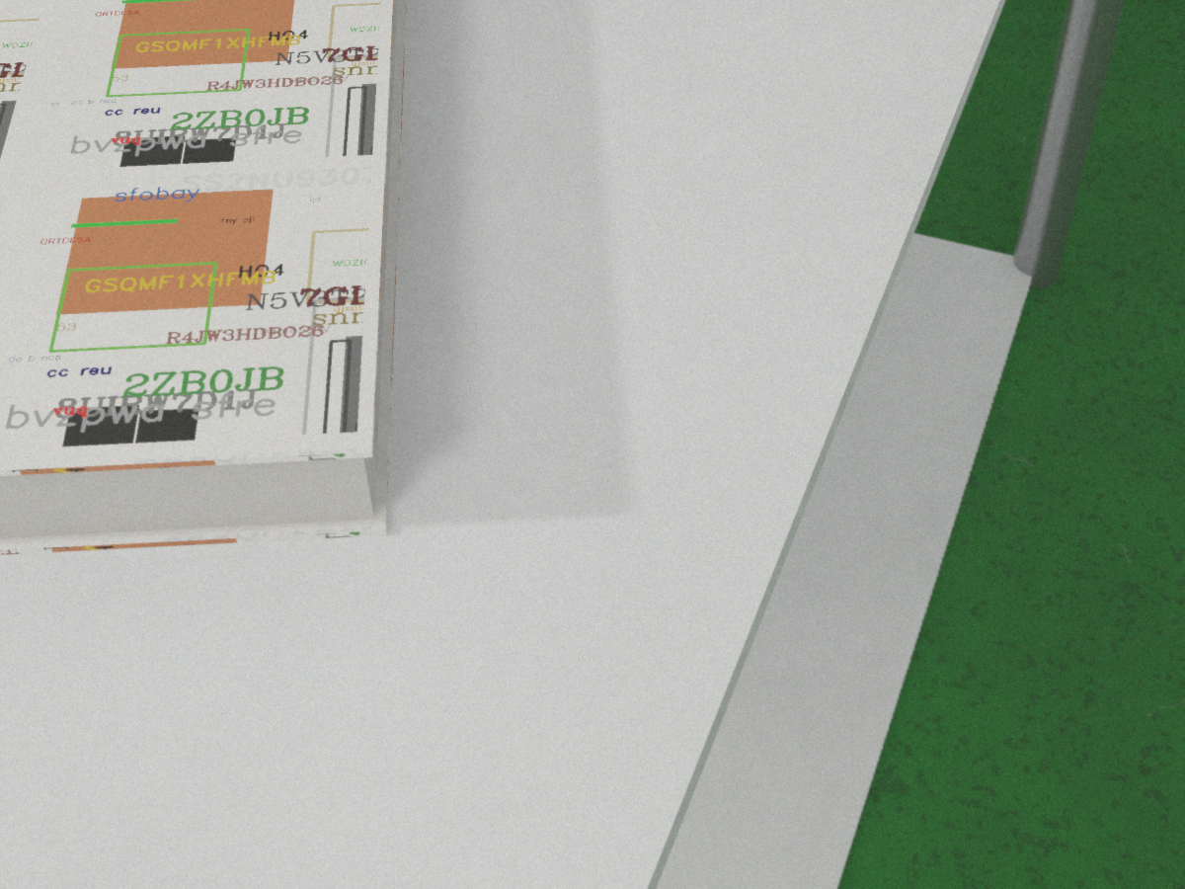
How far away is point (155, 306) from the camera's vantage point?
0.234 m

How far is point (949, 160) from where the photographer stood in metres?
0.760

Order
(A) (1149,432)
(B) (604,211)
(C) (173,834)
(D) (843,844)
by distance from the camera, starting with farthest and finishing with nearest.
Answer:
(A) (1149,432) > (D) (843,844) > (B) (604,211) > (C) (173,834)

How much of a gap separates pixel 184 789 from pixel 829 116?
5.93 inches

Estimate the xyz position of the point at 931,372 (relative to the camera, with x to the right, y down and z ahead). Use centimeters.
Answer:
(13.0, -2.7, 66.8)

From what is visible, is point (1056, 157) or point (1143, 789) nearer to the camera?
point (1143, 789)

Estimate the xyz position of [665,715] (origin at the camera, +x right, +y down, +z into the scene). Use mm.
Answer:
(9, 32, 208)

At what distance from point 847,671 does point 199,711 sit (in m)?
0.393

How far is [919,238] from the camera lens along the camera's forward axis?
719 mm

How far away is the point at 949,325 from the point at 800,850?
24.0 centimetres

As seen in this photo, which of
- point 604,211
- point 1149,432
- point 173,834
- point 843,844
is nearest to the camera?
point 173,834

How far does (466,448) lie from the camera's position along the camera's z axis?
23.7cm

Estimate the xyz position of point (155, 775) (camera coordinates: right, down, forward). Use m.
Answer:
(-0.051, 0.039, 0.204)

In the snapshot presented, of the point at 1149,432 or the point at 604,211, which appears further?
the point at 1149,432

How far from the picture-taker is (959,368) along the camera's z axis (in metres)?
0.669

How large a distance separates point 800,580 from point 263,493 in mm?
399

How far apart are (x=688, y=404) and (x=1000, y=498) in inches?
16.31

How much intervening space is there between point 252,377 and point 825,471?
0.432 m

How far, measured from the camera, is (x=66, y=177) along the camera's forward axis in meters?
0.252

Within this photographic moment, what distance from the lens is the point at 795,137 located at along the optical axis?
28.1cm

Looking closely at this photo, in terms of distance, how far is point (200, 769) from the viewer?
0.672 ft

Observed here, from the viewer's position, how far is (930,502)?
2.052ft
